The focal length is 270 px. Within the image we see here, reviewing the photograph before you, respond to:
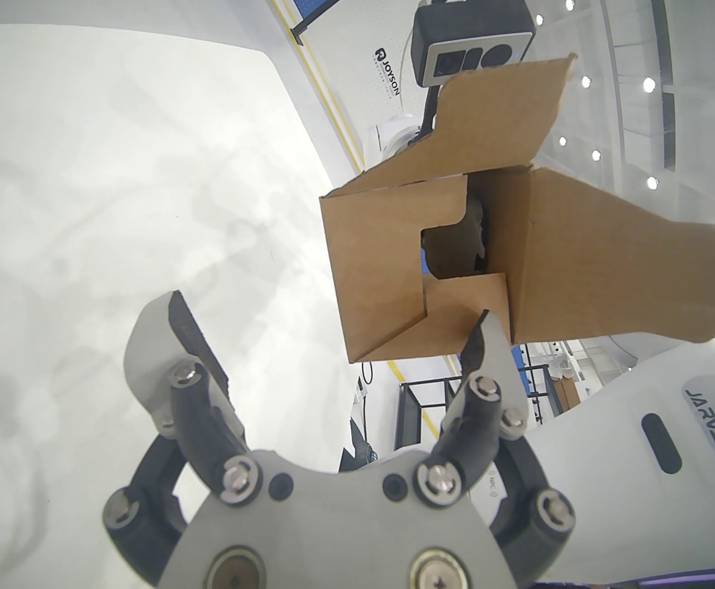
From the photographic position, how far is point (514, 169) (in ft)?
0.322

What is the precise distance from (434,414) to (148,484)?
304.8cm

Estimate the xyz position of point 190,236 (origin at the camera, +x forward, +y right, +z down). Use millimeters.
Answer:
(277, -159, -66)

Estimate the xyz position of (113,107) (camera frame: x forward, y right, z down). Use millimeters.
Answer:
(230, -213, -179)

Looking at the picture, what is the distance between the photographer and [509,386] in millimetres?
87

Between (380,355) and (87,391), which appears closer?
(380,355)

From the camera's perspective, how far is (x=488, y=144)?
0.263 ft

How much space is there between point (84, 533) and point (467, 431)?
0.792 feet

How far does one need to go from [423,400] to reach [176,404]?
276.6cm

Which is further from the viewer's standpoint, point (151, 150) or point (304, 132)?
point (304, 132)

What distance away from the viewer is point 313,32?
226.2 centimetres

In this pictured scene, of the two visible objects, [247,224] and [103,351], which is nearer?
[103,351]

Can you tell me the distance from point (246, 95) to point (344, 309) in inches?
18.56

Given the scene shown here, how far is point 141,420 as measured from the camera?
0.199 metres

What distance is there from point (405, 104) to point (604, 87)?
12.234 ft

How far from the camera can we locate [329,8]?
83.46 inches

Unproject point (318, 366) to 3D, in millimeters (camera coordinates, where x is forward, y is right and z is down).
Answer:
(426, -37, 108)

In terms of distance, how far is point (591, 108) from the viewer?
382.6cm

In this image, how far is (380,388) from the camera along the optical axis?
2.004 m

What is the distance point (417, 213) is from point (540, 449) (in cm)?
45.2

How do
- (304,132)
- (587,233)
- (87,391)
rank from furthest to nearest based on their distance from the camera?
(304,132) > (87,391) > (587,233)

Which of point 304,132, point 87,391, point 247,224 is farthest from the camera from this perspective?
point 304,132

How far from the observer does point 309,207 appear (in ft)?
1.693
